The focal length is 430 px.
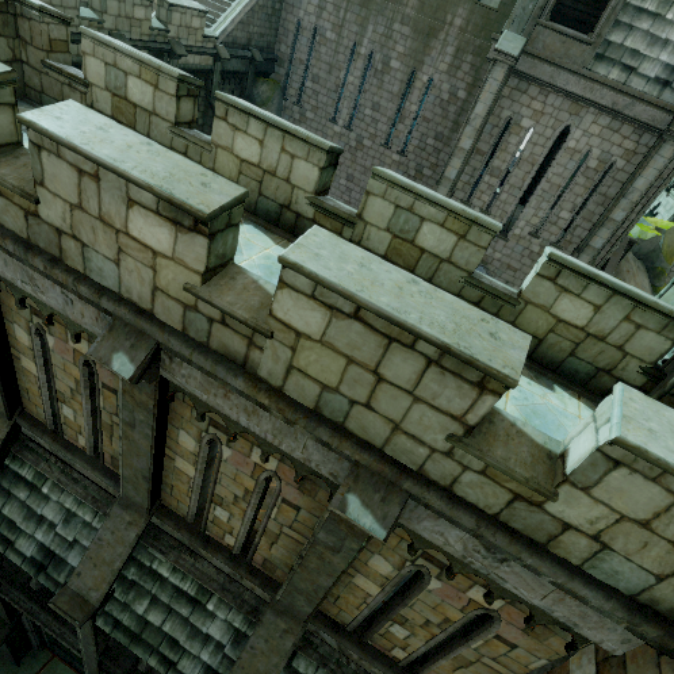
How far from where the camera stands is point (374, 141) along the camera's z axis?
24023mm

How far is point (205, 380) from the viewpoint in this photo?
496cm

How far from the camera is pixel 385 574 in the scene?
5.60 m

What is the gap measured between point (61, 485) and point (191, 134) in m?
6.89

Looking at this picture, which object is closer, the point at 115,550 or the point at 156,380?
the point at 156,380

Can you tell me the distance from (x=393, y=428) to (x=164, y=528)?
18.9 ft

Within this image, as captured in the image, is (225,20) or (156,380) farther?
(225,20)

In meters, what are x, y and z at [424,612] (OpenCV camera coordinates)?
(1.18, 3.76, 5.62)

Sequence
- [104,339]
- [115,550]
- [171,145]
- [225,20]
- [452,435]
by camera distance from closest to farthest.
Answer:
[452,435] → [104,339] → [115,550] → [171,145] → [225,20]

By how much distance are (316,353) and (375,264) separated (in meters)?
0.99

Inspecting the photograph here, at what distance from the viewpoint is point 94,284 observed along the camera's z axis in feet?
16.1

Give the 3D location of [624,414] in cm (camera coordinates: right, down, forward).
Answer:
(224, 62, 340)

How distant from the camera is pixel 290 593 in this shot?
637 centimetres

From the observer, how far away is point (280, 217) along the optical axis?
24.8 feet

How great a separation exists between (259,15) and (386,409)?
24.1 m

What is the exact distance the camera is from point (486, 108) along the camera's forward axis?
17982 millimetres

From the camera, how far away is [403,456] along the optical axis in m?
4.24

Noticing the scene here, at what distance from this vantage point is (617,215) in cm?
1768

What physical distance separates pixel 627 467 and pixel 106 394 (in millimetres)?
6530

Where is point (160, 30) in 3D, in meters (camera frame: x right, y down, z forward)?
(-6.59, -11.26, 16.92)

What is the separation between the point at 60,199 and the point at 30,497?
6501mm

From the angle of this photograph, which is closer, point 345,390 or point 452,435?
point 452,435

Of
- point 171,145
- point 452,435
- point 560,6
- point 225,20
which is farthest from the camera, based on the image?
point 560,6
